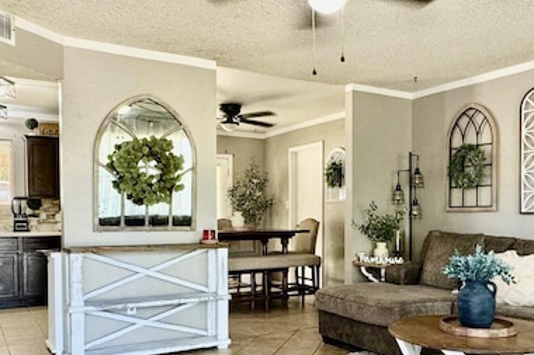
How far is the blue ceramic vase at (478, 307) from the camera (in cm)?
288.7
